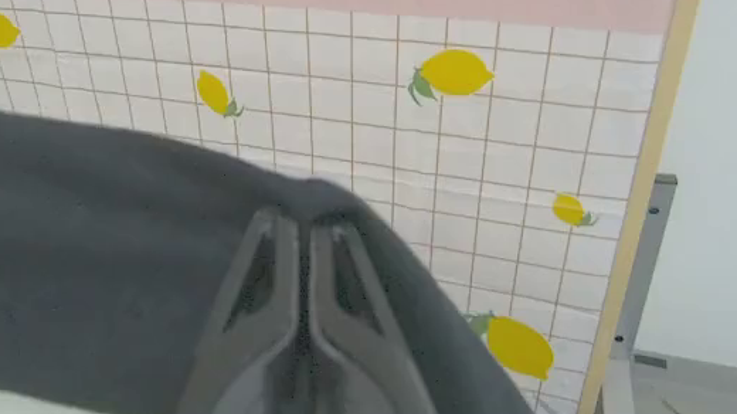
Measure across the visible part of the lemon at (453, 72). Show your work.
Physical size ≈ 7.5 cm
Edge pixels: (413, 78), (487, 68)
Size in pixels = √((487 - 413)² + (78 - 68)²) = 75 px
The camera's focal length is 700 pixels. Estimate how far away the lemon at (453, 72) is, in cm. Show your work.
Distance = focal length × physical size / size in pixels = 700 × 7.5 / 75 = 70.0 cm
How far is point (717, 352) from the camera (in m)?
0.975
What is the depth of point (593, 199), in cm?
73.0
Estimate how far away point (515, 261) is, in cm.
80.2
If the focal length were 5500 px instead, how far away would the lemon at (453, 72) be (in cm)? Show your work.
Distance = focal length × physical size / size in pixels = 5500 × 7.5 / 75 = 550.0 cm
